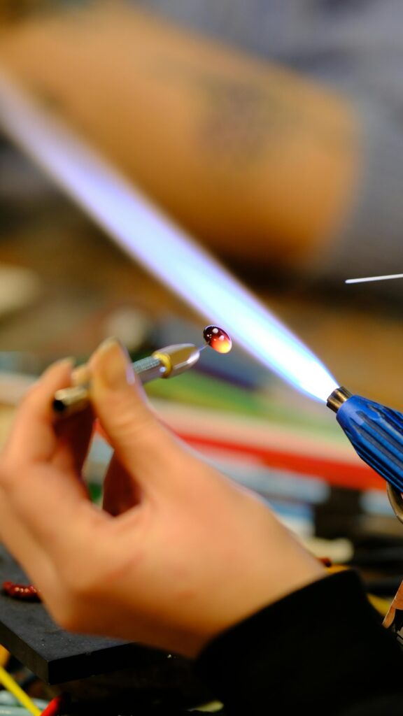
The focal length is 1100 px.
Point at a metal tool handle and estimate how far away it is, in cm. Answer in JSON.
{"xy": [81, 391], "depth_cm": 37.6}
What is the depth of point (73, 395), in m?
0.37
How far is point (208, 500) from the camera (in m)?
0.37
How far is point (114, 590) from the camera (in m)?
0.36
